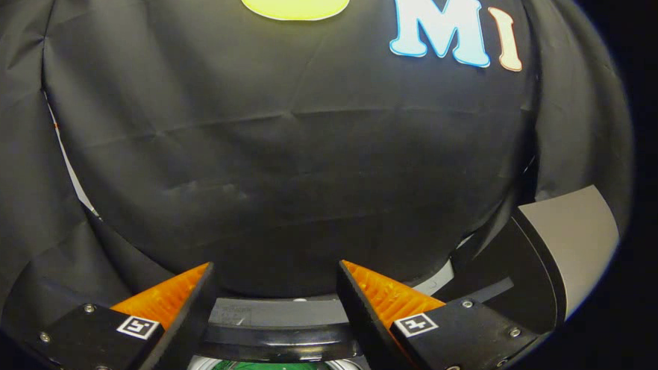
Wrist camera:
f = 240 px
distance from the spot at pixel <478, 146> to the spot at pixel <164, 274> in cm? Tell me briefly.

That's roughly 122.3 centimetres.

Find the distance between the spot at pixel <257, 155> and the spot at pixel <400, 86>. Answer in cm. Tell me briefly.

Best guess: 45.1 centimetres.

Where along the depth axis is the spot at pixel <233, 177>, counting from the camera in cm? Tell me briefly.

Around 60.7 centimetres.

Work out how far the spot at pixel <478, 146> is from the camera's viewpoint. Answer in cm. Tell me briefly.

About 77.1 centimetres from the camera.

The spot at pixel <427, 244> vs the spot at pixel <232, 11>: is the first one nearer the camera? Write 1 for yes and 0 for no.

0

